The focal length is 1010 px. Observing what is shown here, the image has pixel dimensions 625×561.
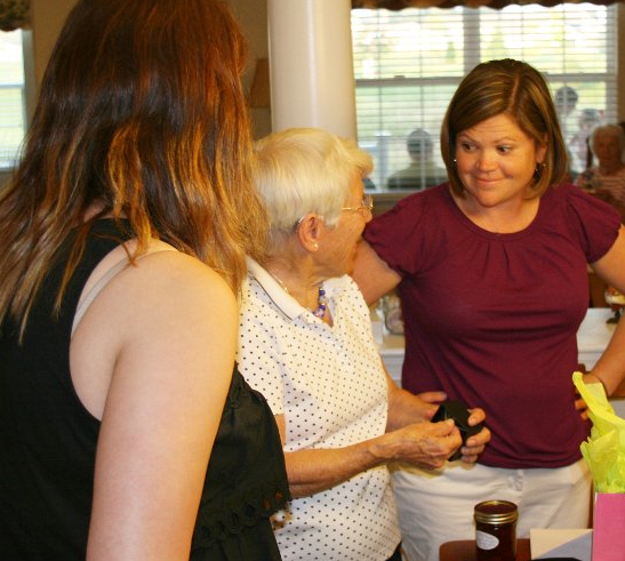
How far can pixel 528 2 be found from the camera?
7.27m

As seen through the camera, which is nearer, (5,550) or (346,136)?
(5,550)

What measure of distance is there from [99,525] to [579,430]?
56.4 inches

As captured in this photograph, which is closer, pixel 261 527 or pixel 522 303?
pixel 261 527

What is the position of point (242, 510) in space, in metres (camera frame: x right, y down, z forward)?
(-0.07, 0.24, 1.04)

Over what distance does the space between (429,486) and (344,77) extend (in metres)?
0.93

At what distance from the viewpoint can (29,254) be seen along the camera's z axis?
0.96m

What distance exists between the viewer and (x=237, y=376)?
1047 millimetres

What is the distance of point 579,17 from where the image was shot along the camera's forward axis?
755 cm

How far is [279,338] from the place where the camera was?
5.37 ft

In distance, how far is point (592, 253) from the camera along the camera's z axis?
83.5 inches

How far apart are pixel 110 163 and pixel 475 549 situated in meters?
1.00

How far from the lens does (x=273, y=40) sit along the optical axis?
2.31 meters

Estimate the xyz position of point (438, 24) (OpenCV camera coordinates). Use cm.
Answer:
(94, -192, 763)

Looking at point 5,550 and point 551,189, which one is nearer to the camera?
point 5,550

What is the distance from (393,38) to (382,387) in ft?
20.3

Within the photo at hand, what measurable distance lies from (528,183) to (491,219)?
0.11 m

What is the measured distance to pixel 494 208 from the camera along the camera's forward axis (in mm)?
2051

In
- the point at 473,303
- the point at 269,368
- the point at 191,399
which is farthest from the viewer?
the point at 473,303

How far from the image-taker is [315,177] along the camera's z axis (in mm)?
1678

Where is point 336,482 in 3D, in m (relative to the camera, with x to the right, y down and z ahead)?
(0.04, 0.33, 1.62)

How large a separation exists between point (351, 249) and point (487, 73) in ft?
1.64

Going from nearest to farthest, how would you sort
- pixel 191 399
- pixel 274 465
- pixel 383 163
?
pixel 191 399 → pixel 274 465 → pixel 383 163
